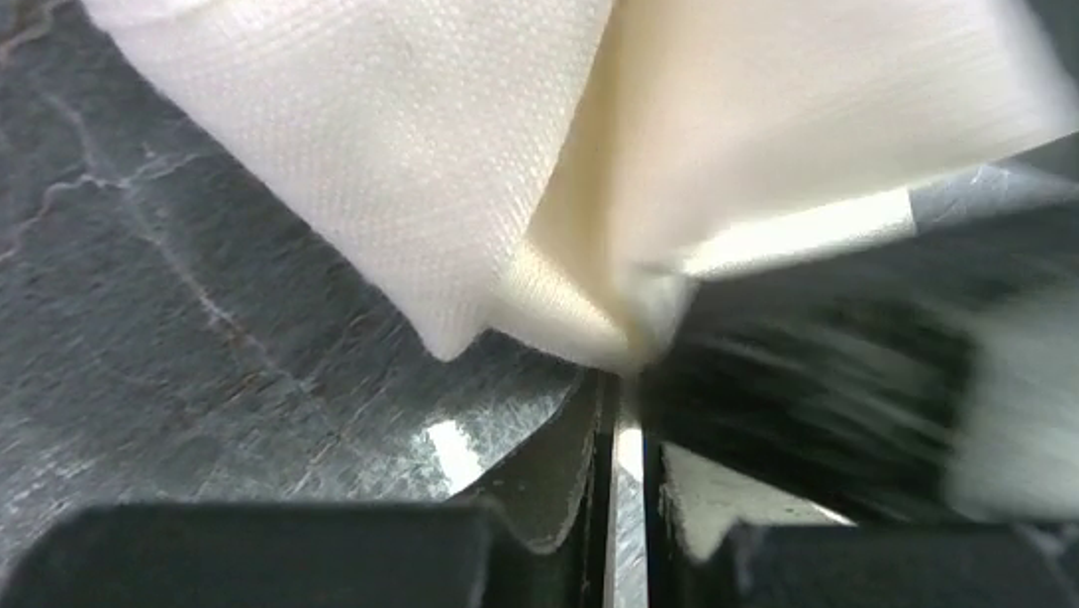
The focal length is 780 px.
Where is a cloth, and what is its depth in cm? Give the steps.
Position in the image: (569, 52)
Edge pixels: (149, 81), (1064, 81)
Span in pixels = 1064 − 149 = 915 px
Real span ≈ 11.2 cm
Depth = focal length × real span ÷ span in pixels = 780 × 11.2 ÷ 915 = 9.5 cm
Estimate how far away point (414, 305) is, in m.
0.102
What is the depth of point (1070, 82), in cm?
10.6
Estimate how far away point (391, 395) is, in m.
0.121
